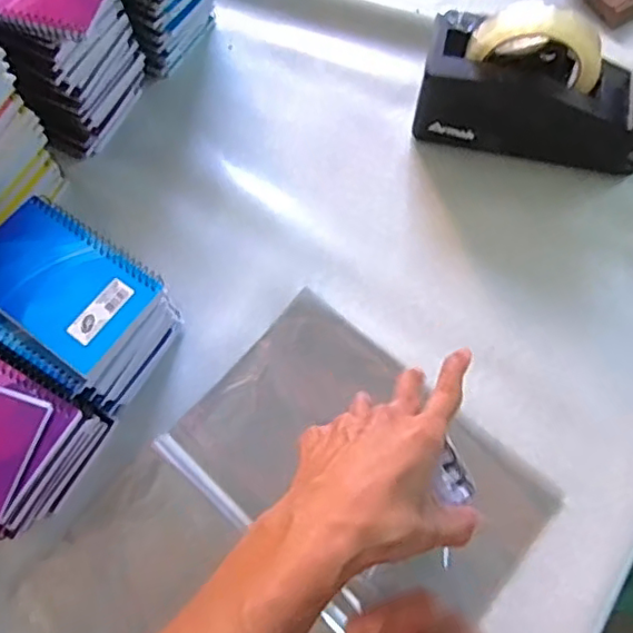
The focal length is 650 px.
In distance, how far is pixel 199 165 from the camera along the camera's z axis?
0.60 metres

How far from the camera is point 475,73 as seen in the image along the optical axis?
0.52 meters

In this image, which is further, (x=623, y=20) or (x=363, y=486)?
(x=623, y=20)

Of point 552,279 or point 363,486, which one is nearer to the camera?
point 363,486

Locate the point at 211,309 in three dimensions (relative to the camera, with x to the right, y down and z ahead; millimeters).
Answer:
(-90, -6, 549)

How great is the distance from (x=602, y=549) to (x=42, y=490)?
0.40 meters

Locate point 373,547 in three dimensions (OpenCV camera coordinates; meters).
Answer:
(0.025, 0.102, 0.294)

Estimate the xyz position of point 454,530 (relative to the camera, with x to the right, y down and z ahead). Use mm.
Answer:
(71, 110, 344)

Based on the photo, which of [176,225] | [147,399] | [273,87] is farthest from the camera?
[273,87]

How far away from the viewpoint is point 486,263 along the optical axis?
0.57 meters

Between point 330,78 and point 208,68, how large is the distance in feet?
0.41

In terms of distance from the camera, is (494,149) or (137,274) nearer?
(137,274)

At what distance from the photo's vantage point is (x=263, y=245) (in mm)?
570

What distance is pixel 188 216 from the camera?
0.58 m

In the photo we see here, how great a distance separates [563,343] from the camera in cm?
54.4

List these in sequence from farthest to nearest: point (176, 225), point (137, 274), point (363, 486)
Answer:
1. point (176, 225)
2. point (137, 274)
3. point (363, 486)

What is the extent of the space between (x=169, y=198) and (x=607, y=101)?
0.39m

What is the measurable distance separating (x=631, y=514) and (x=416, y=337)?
0.20m

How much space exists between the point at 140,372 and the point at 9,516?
0.14 metres

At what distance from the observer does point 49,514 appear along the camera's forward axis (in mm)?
480

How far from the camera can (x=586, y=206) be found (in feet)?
1.91

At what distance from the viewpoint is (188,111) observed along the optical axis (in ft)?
2.06

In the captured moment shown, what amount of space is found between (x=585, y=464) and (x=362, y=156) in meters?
0.32
